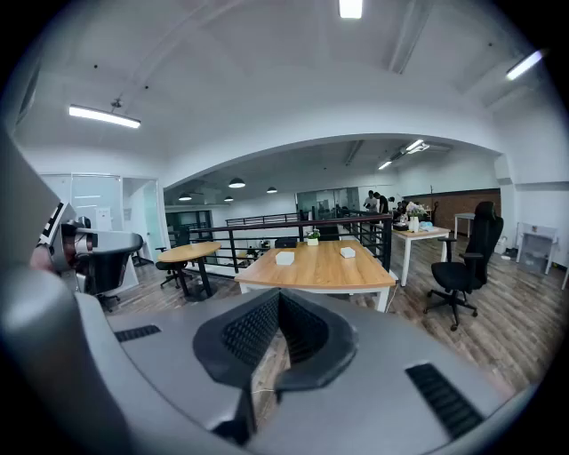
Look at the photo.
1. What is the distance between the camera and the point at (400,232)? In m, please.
It's 1.59 m away.
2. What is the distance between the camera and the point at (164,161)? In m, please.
It's 2.73 m away.
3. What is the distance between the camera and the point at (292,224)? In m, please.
It's 2.04 m away.
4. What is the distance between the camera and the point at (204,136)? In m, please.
It's 2.31 m away.
